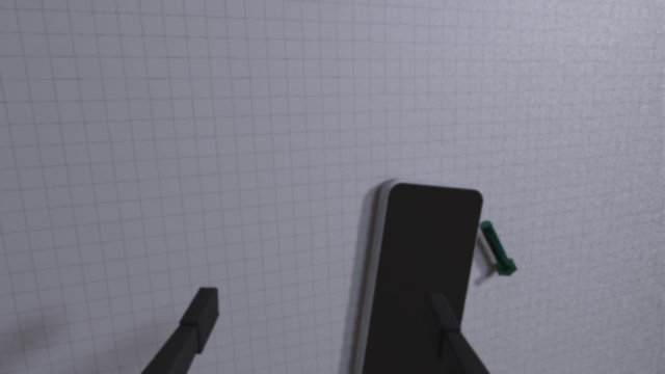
Of the two, the surface at (560, 218) and the phone @ (413, 266), the farther is the surface at (560, 218).
Of the two, the surface at (499, 269) and the surface at (606, 370), the farther is the surface at (606, 370).
Of the two, the bolt @ (497, 250) and the surface at (90, 5), the farther is the bolt @ (497, 250).
Of the two, the surface at (576, 177) and the surface at (82, 234), the farther is the surface at (576, 177).
